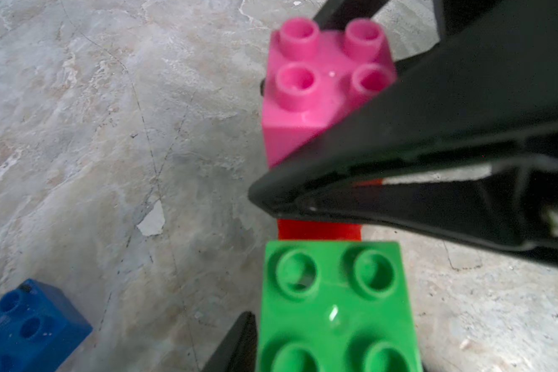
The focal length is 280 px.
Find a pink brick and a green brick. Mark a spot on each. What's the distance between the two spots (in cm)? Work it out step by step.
Pink brick: at (331, 69), depth ~ 6.6 cm
Green brick: at (339, 353), depth ~ 5.3 cm
Offset across the image ~ 5.4 cm
Depth offset = 6.6 - 5.3 = 1.3 cm
Straight-line distance = sqrt(offset across the image**2 + depth offset**2) = sqrt(5.4**2 + 1.3**2) = 5.6 cm
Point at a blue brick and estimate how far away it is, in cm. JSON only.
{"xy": [9, 353], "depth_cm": 11.2}
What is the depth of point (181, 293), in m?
0.14
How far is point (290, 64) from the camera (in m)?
0.06
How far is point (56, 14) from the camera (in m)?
0.28
